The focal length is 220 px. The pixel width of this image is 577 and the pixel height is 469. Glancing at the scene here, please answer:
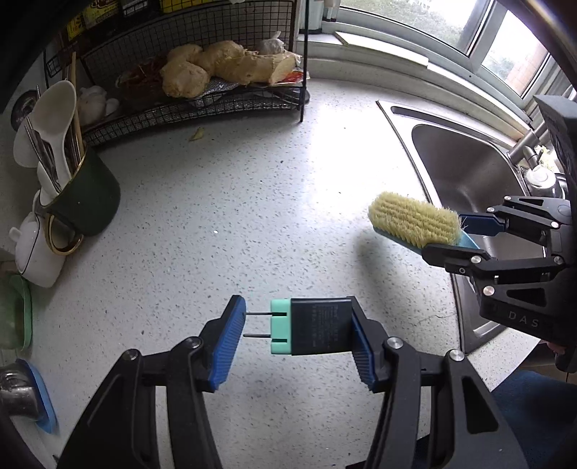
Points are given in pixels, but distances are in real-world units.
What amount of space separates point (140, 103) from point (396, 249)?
14.50 inches

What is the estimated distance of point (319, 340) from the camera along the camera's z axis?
92 millimetres

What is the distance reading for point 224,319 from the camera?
3.40 inches

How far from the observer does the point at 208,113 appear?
0.236 meters

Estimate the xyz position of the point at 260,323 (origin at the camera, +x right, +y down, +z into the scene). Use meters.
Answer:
(-0.028, 0.069, 0.179)

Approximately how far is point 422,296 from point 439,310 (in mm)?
29

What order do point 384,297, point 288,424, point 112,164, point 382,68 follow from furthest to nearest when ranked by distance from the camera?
point 382,68 > point 112,164 > point 384,297 > point 288,424

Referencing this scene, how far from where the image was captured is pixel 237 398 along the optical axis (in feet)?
0.500

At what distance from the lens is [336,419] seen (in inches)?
5.89

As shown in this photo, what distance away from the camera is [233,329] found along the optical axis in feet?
0.288

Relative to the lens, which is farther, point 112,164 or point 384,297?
point 112,164

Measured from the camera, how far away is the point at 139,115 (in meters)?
0.204

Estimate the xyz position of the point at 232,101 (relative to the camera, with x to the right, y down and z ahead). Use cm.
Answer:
(-7.5, -17.8, 22.8)

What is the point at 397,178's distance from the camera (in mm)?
249

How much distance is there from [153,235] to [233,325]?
0.555 feet

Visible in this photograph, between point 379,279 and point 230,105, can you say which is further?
point 230,105

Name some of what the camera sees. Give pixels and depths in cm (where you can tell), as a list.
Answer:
- speckled counter (216, 201): 21.7 cm
- small yellowish scrap (197, 134): 24.6 cm
- sink (468, 173): 44.2 cm
- wire rack (202, 105)
- black charger (317, 326): 9.4 cm
- brush (414, 220): 15.5 cm

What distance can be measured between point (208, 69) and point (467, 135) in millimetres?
522
